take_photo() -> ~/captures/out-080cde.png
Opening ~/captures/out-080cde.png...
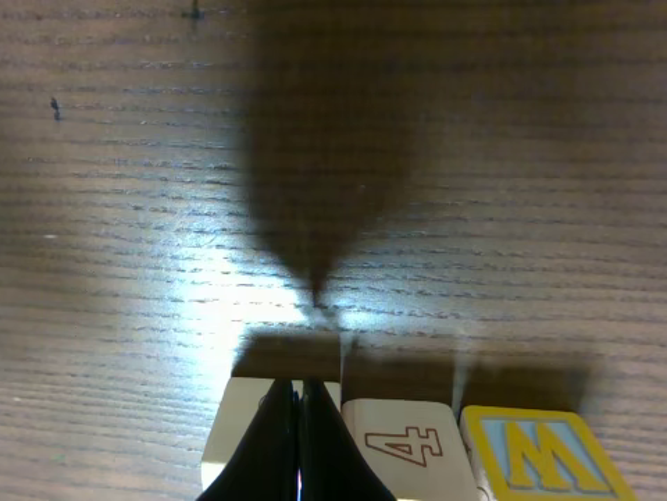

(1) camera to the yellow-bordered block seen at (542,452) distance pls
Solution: approximately 10.9 cm
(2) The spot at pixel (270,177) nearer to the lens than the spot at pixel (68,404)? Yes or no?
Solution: yes
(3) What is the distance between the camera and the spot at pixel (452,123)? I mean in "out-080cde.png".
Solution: approximately 9.6 cm
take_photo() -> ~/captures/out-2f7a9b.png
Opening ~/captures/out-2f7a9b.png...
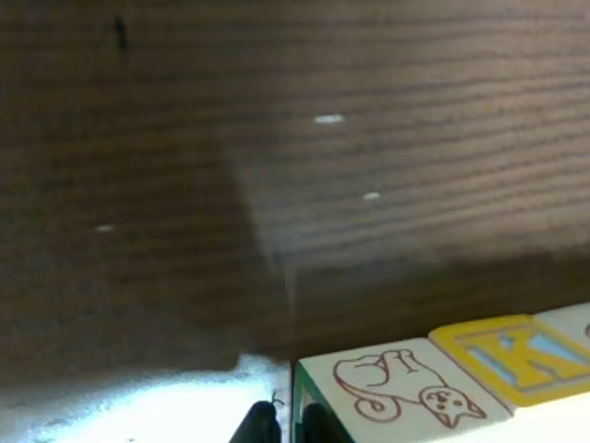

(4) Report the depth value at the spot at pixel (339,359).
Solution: approximately 10.4 cm
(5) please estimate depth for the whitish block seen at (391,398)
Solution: approximately 9.2 cm
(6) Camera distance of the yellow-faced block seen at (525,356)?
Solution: approximately 10.3 cm
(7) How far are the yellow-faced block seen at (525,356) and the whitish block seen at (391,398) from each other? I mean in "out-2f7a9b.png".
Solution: approximately 3.1 cm
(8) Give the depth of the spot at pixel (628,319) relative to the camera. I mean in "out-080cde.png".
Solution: approximately 11.2 cm
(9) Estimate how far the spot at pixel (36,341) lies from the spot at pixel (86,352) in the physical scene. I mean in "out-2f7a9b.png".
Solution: approximately 0.8 cm
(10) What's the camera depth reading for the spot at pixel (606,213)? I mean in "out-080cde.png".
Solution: approximately 10.3 cm
